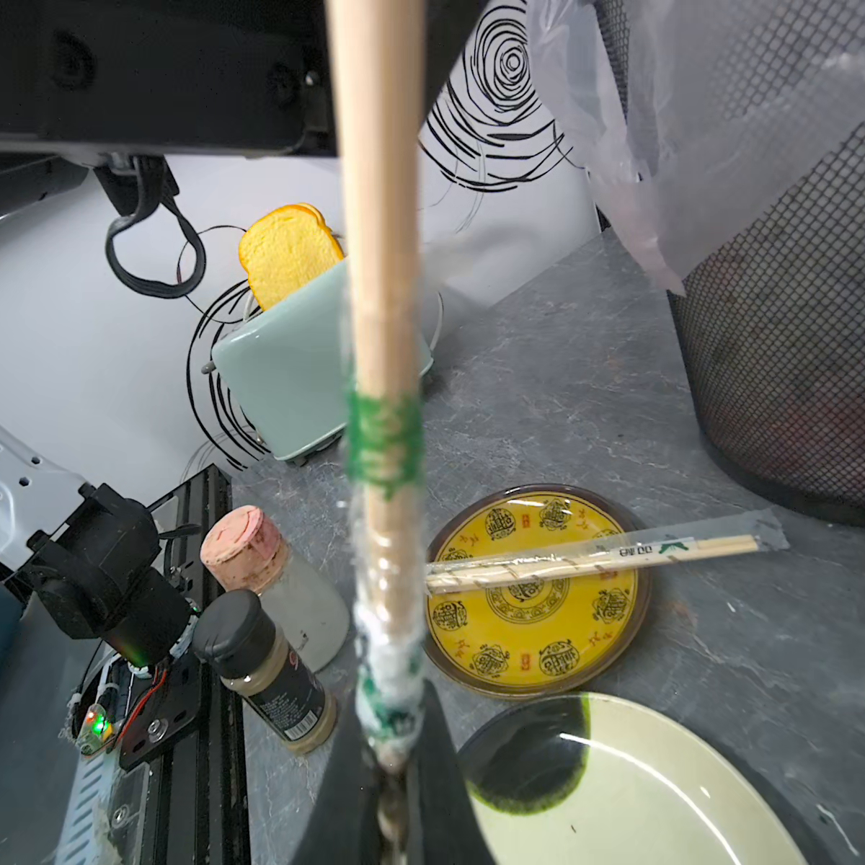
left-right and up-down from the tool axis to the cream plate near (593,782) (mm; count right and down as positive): +92, +145
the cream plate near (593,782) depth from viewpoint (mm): 221
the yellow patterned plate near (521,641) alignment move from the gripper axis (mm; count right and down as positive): +77, +146
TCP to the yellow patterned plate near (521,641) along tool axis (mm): 145
